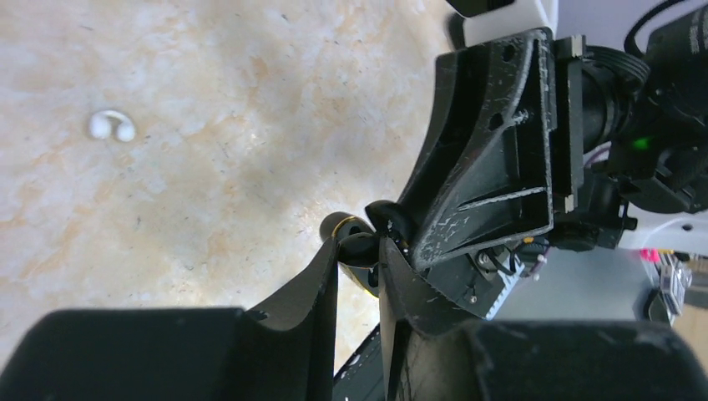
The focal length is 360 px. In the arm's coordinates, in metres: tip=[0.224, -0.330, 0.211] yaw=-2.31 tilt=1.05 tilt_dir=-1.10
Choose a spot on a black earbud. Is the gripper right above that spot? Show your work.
Black earbud: pixel (361, 244)
Spot straight below the gripper: (359, 247)
Offset right in the picture ≈ -0.001 m
Offset up in the picture ≈ 0.001 m
Picture right, in the arm's axes = (cos(yaw), sin(yaw)) = (cos(-2.31), sin(-2.31)) = (-0.674, -0.739)
Picture up, in the arm's axes = (-sin(yaw), cos(yaw)) = (0.739, -0.674)
Move = offset right · picture right + offset up · picture up = -0.001 · (-0.674, -0.739) + 0.001 · (0.739, -0.674) = (0.001, 0.000) m
Target = tip + move = (0.224, -0.330) + (0.001, 0.000) = (0.225, -0.330) m
Length of the move = √(0.001² + 0.000²) = 0.001 m
Lined up (within 0.02 m)? 0.001 < 0.02, so yes
